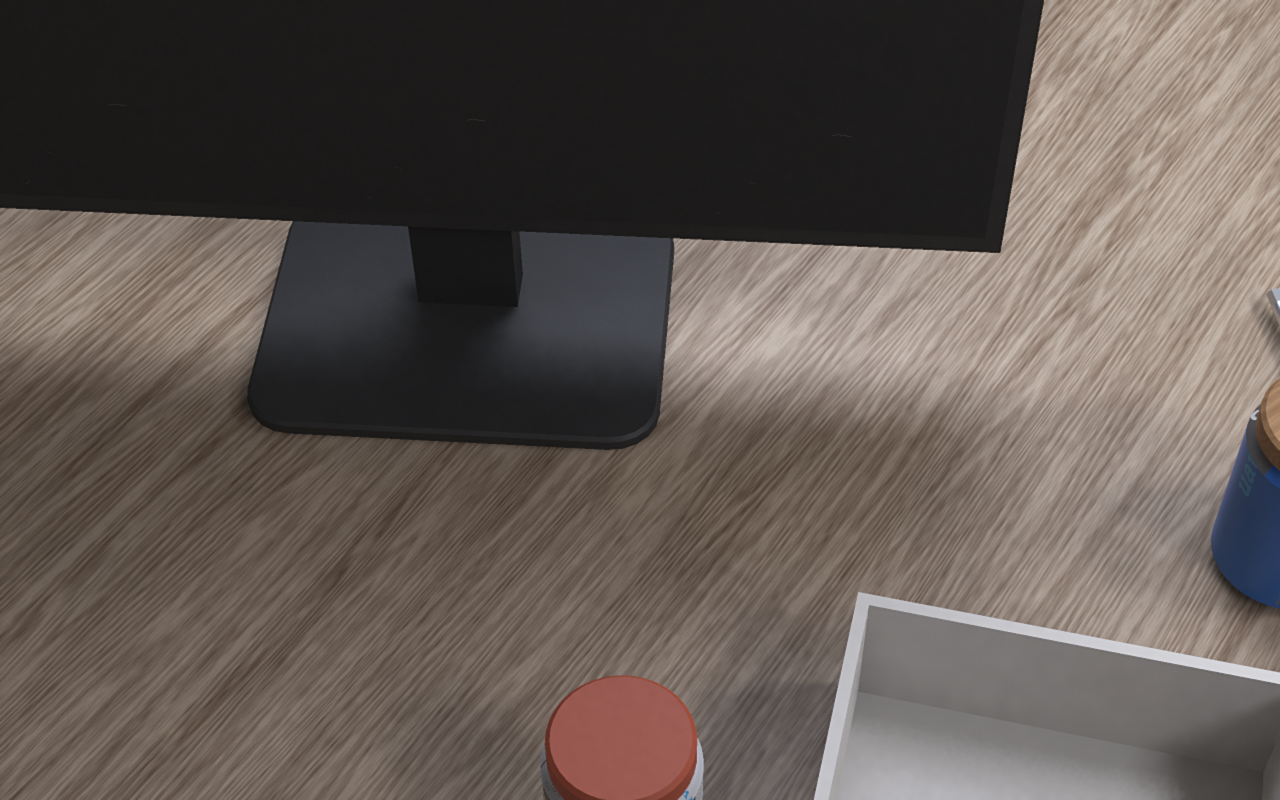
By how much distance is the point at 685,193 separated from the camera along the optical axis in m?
1.038

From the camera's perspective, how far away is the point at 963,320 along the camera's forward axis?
113.0 centimetres

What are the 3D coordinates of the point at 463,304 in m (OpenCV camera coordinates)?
(-0.097, -0.052, 1.129)

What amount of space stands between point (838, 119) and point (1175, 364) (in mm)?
253

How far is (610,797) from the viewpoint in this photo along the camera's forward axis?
2.610 feet

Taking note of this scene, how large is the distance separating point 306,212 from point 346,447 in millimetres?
124

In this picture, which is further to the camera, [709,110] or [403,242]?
[403,242]

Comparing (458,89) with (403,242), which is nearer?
(458,89)

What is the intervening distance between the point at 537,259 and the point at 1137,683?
0.419m

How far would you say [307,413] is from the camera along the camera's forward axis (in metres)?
1.080

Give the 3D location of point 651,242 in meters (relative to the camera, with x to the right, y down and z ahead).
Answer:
(0.006, -0.089, 1.158)

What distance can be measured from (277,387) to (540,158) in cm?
19.4

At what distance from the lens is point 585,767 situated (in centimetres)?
80.4

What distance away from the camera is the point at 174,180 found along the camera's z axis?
1.058 metres

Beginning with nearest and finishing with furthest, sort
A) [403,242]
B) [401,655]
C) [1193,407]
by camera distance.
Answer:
[401,655]
[1193,407]
[403,242]

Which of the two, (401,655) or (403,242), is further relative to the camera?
(403,242)

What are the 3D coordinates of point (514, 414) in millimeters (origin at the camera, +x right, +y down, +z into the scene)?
(-66, 8, 1077)

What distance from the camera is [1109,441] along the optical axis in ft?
3.522

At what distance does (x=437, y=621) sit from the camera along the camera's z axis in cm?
100.6

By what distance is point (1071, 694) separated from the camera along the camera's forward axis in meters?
0.933

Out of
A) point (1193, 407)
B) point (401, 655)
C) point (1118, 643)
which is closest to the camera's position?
point (1118, 643)

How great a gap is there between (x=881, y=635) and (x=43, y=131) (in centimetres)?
48.9

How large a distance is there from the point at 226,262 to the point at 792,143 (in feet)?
1.153
